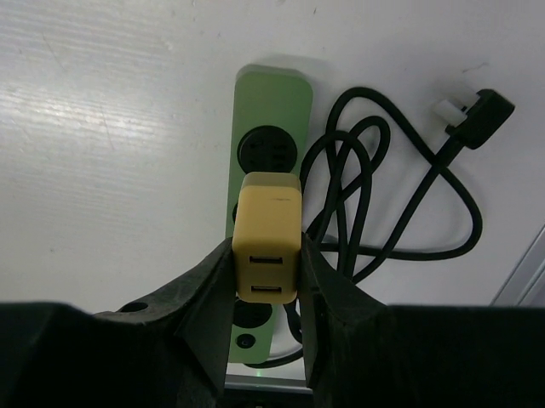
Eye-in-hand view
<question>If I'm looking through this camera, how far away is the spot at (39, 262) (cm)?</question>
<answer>Approximately 27.0 cm</answer>
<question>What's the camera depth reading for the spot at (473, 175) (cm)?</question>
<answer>Approximately 25.7 cm</answer>
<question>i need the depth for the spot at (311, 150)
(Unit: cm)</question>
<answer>Approximately 22.4 cm</answer>
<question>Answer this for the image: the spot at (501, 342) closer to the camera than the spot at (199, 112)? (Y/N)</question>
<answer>Y</answer>
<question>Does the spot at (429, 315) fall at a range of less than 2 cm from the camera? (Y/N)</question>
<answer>N</answer>
